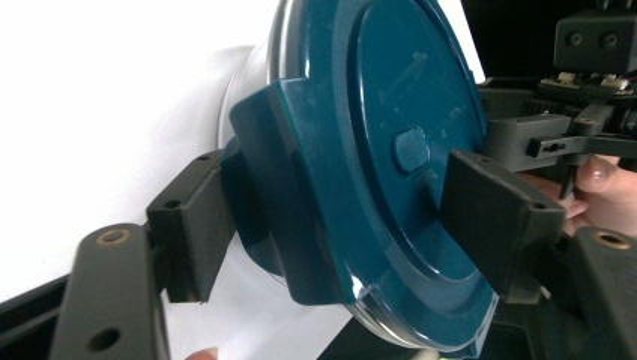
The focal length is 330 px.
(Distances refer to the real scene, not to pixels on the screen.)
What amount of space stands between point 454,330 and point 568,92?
175mm

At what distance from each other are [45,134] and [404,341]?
11.5cm

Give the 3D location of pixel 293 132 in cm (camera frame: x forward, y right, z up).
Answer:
(6.6, -0.5, 1.0)

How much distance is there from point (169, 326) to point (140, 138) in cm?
6.3

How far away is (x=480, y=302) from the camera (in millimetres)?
107

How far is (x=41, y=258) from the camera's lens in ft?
0.282

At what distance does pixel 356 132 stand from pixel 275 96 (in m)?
0.025

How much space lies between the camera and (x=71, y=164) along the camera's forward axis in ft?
0.312

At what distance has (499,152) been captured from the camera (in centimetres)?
13.7

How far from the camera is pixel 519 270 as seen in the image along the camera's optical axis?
76mm

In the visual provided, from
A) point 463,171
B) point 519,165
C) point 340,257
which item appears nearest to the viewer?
point 340,257

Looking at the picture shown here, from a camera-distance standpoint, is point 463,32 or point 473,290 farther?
point 463,32

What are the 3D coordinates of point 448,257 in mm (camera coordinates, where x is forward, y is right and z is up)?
(101, 40, -24)

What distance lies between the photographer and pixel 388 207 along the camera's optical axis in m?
0.083

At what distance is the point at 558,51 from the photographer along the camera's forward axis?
0.210 metres

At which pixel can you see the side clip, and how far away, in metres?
(271, 173), 0.073 metres

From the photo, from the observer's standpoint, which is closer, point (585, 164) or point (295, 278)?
point (295, 278)

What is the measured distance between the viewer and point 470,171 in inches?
3.49
